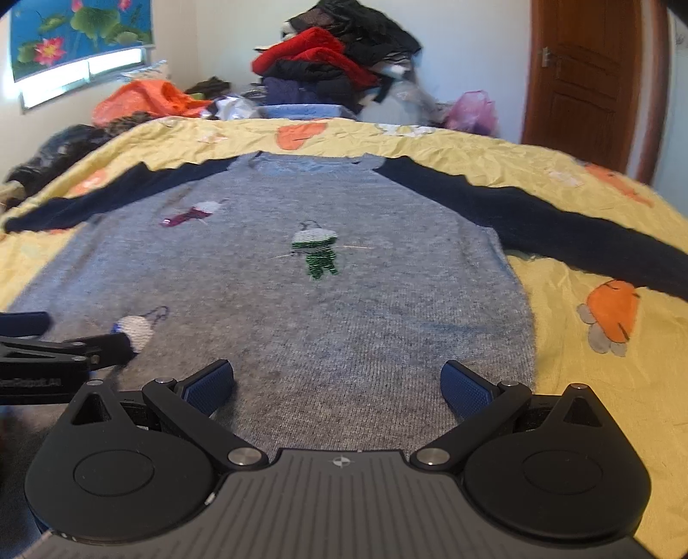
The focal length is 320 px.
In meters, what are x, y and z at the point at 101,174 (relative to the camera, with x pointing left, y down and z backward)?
(0.445, -0.211, -0.447)

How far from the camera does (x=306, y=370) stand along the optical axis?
0.478 feet

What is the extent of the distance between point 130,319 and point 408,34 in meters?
2.26

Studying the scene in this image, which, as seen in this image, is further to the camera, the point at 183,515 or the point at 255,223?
the point at 255,223

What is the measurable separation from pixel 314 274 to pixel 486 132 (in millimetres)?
1941

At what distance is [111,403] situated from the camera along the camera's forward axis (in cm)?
6.5

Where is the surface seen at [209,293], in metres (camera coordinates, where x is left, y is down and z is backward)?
(0.083, 0.004, -0.192)

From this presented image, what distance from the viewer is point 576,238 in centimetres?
23.1

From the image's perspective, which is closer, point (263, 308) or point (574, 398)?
point (574, 398)

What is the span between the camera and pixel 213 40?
1.98m

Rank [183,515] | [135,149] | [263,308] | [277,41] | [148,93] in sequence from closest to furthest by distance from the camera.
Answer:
[183,515]
[263,308]
[135,149]
[148,93]
[277,41]

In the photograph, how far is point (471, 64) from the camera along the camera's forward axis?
1.60 meters

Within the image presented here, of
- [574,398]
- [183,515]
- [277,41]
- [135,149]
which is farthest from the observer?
[277,41]

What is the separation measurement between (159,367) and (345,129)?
49.9 cm

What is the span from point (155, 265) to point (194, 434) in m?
0.20

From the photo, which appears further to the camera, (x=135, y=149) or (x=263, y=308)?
(x=135, y=149)

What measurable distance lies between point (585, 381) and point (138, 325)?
0.849 feet

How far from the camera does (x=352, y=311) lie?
0.577 feet

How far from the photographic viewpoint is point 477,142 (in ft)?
1.51

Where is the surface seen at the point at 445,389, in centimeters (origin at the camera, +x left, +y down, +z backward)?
(-4.5, 4.3, -12.6)

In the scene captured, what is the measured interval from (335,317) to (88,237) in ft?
0.97

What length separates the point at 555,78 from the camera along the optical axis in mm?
1375

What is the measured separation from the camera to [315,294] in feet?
0.62
